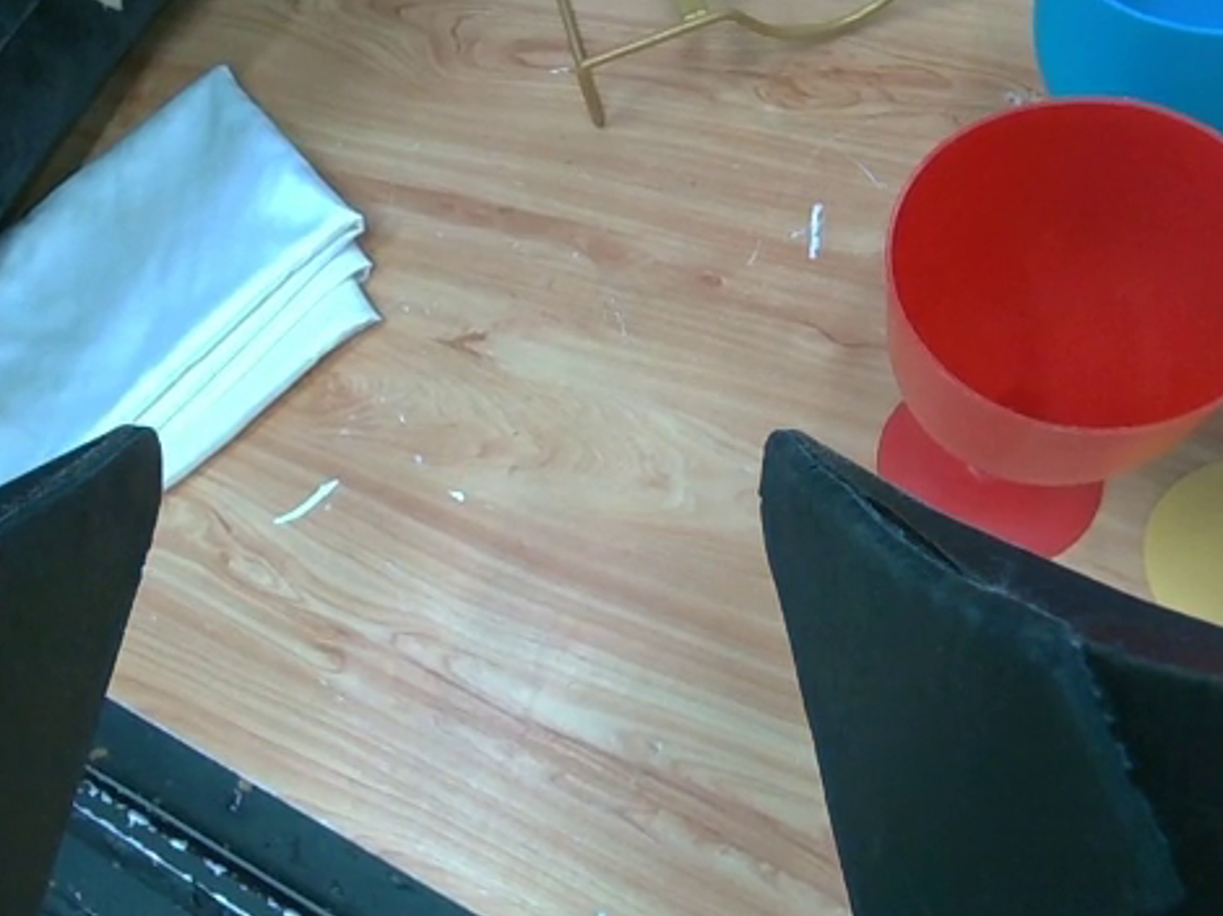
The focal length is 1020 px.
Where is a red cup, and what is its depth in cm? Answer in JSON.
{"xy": [1099, 264], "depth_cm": 27.6}
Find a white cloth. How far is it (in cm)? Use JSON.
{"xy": [186, 277], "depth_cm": 50.7}
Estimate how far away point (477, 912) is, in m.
0.358
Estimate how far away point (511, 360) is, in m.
0.446
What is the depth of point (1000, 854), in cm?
8.0
